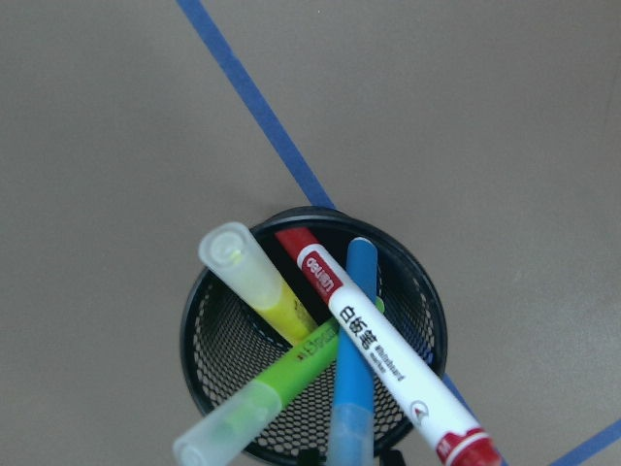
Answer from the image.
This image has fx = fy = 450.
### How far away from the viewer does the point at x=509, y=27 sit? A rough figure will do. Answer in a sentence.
The estimated depth of the point at x=509, y=27 from the camera is 23cm.

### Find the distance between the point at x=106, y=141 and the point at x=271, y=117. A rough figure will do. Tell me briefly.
Straight-line distance, the point at x=106, y=141 to the point at x=271, y=117: 9cm.

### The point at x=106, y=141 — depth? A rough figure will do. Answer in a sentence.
The camera's distance to the point at x=106, y=141 comes out to 23cm.

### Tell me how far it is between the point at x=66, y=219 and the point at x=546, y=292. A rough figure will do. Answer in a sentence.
The straight-line distance between the point at x=66, y=219 and the point at x=546, y=292 is 26cm.

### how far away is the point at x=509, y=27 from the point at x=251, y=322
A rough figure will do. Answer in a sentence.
A string stretched from the point at x=251, y=322 to the point at x=509, y=27 would measure 21cm.

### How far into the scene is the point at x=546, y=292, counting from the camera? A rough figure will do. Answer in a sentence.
The z-distance from the camera to the point at x=546, y=292 is 25cm.

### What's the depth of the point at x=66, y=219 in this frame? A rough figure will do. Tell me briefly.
The depth at the point at x=66, y=219 is 24cm.

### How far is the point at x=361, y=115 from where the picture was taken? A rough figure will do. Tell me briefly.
The camera is separated from the point at x=361, y=115 by 23cm.

